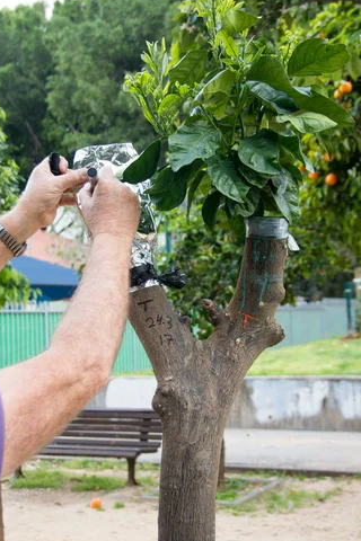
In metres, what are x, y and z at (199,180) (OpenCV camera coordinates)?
(0.06, -0.27, 2.41)

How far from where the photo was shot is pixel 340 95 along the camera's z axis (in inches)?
247

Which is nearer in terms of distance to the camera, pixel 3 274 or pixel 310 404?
pixel 3 274

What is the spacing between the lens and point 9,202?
6.55 meters

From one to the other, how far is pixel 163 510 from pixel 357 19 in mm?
4821

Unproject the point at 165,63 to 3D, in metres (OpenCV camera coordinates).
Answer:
(-0.04, -0.61, 2.37)

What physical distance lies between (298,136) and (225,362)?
2.46 ft

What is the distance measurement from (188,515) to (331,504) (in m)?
5.16

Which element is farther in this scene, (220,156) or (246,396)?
(246,396)

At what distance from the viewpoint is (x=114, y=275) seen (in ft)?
5.66

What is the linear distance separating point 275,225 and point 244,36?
1.92 ft

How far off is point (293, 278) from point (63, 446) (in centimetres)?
313

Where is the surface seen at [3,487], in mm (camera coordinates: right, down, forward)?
(-1890, 2325, 8629)

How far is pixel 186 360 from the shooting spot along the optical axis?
257 cm

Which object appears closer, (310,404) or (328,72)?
(328,72)

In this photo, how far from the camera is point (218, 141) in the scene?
221cm

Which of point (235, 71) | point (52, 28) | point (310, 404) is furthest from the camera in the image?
point (52, 28)

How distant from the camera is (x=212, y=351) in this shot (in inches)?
102

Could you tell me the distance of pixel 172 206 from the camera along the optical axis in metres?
2.36

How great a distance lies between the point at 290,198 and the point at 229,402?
0.68 meters

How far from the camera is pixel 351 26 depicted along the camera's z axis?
6.24 m

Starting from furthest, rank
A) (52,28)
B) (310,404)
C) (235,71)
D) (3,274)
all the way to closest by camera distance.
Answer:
(52,28)
(310,404)
(3,274)
(235,71)

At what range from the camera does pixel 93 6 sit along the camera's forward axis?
77.5ft
